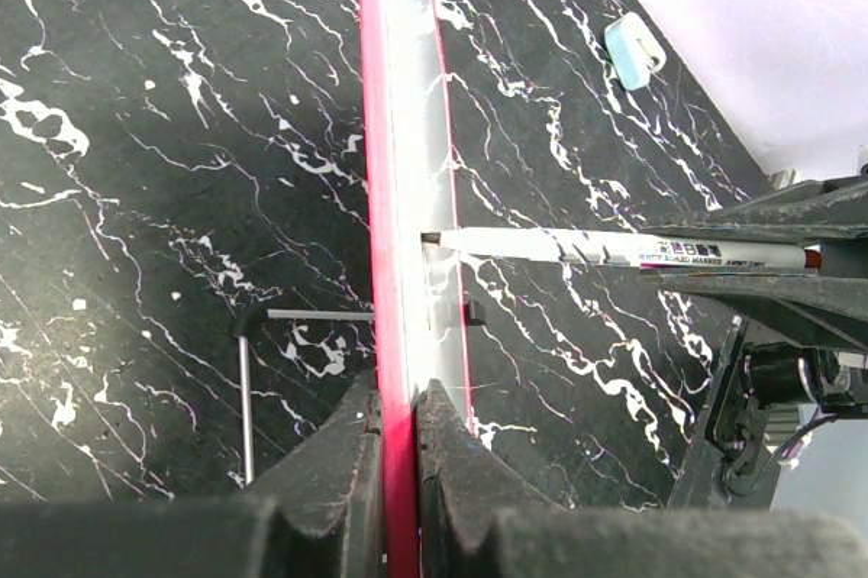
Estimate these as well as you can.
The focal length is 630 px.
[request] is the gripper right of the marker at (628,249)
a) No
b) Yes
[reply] a
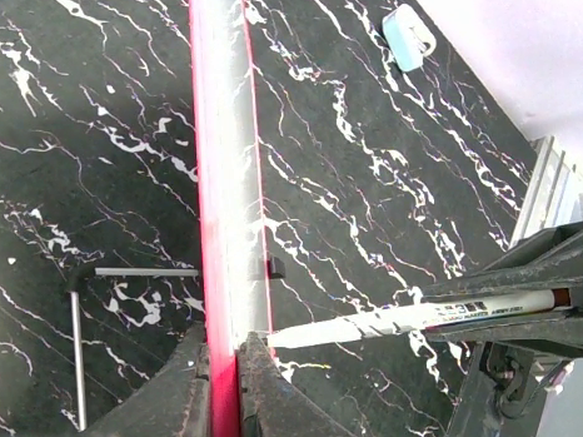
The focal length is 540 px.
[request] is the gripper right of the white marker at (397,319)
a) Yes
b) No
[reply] b
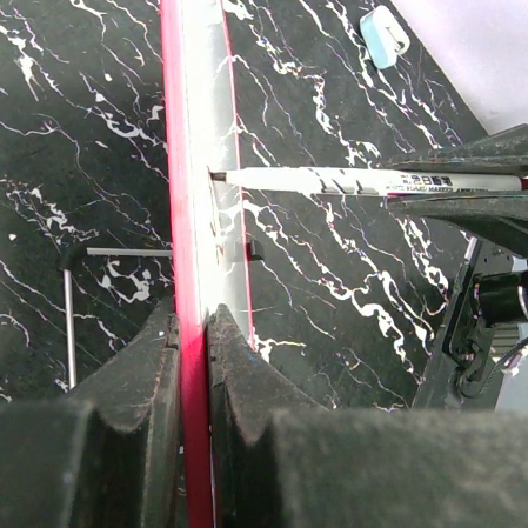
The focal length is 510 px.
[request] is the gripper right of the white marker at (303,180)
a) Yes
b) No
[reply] b
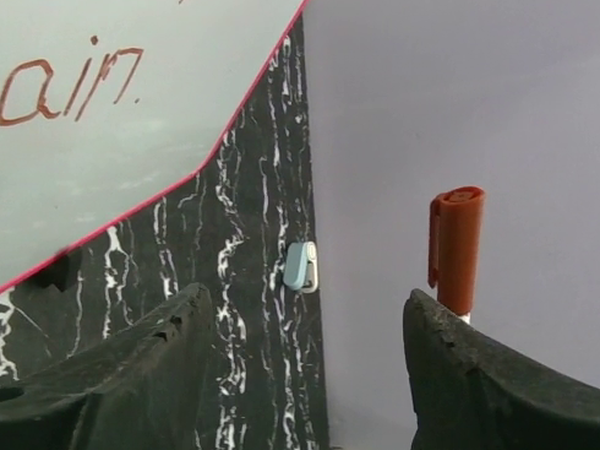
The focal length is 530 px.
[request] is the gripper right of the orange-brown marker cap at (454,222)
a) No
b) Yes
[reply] a
